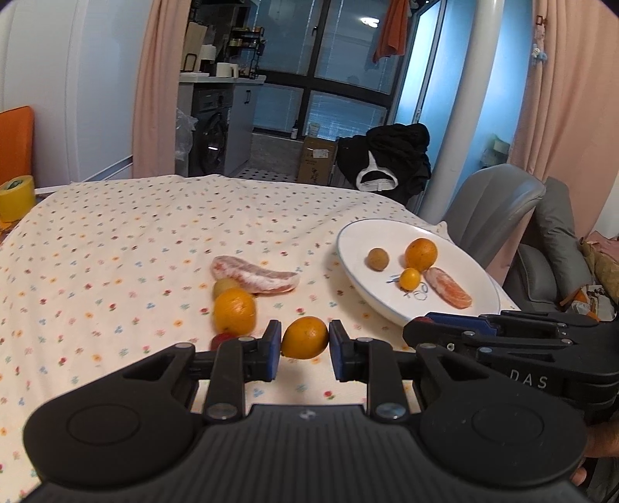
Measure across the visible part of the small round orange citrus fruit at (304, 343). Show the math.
Physical size: about 2.2 cm
Endpoints: (304, 316), (304, 359)
Size in the image = 359 - 316 = 43 px
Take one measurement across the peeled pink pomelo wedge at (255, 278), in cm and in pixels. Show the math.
Physical size: about 8.5 cm
Endpoints: (211, 267), (295, 288)
Size in the image = sqrt((295 - 211)^2 + (288 - 267)^2) = 87 px
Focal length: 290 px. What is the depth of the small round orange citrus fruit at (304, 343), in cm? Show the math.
Distance = focal length * physical size / size in the image = 290 * 2.2 / 43 = 14.8 cm
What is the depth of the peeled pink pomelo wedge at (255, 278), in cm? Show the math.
Distance = focal length * physical size / size in the image = 290 * 8.5 / 87 = 28.3 cm
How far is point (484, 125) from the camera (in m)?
1.029
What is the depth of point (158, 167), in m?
1.100
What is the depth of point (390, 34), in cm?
147.7
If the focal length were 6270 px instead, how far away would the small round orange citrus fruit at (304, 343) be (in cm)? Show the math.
Distance = focal length * physical size / size in the image = 6270 * 2.2 / 43 = 320.8 cm
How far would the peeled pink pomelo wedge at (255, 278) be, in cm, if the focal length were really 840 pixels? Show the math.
Distance = focal length * physical size / size in the image = 840 * 8.5 / 87 = 82.1 cm
